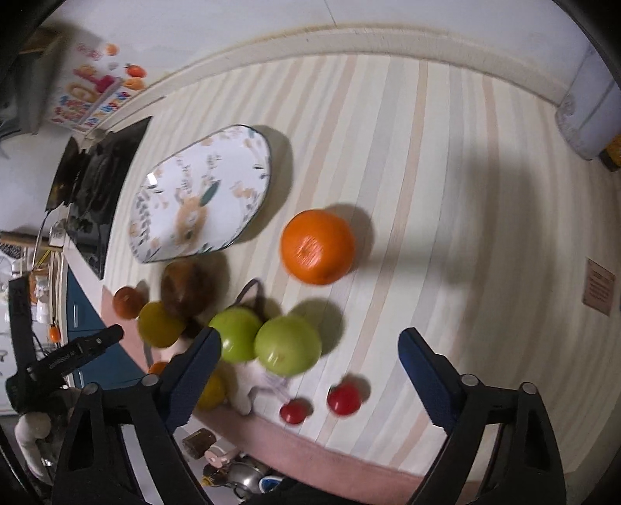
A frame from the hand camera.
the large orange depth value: 17.7 centimeters
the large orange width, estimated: 6.1 centimeters
